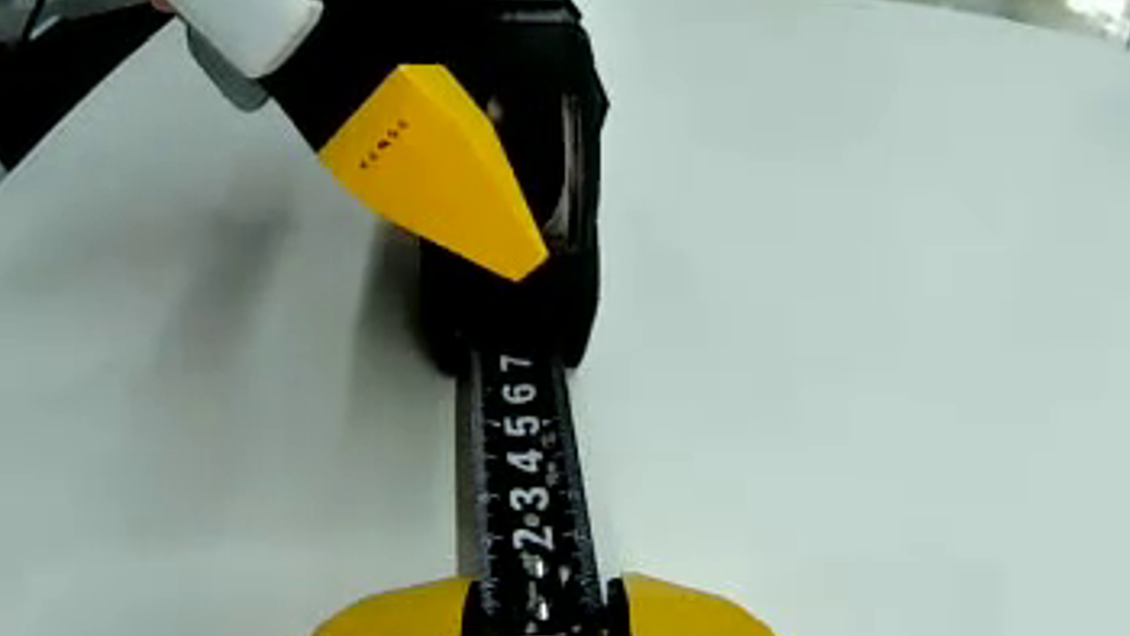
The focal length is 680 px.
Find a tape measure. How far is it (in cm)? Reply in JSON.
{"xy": [544, 582], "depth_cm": 11.5}
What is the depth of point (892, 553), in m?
0.136
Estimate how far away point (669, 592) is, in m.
0.097
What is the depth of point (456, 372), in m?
0.179
